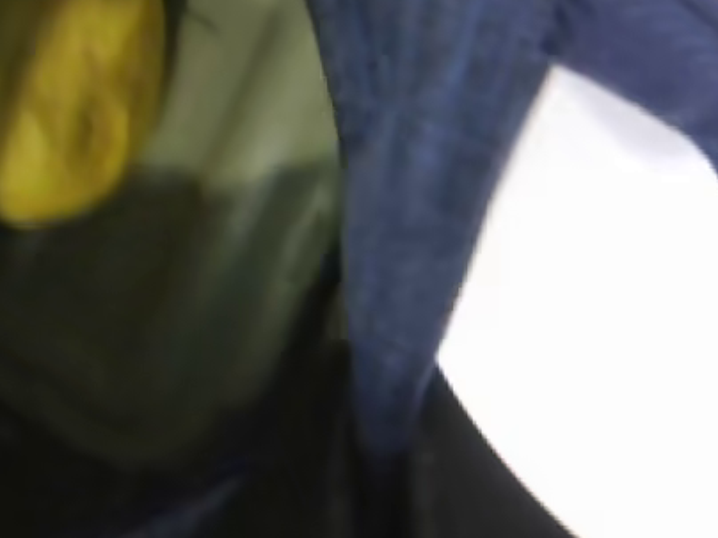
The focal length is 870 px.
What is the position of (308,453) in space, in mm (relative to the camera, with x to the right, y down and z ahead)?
(-5, 19, 89)

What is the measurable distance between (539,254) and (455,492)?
0.185 metres

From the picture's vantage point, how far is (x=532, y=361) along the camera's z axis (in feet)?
0.872

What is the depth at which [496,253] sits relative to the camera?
263 mm

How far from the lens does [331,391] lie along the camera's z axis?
102 mm

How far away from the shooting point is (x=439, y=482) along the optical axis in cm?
8.4

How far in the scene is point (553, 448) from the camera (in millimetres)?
269

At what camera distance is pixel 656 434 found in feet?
0.862

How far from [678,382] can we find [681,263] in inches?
1.40

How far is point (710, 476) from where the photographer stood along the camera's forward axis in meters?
0.262

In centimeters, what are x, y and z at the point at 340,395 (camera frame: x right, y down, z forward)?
(-0.2, 1.5, 10.1)

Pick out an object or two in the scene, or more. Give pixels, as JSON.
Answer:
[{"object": "lemon", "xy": [50, 50]}]

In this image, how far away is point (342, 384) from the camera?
104mm
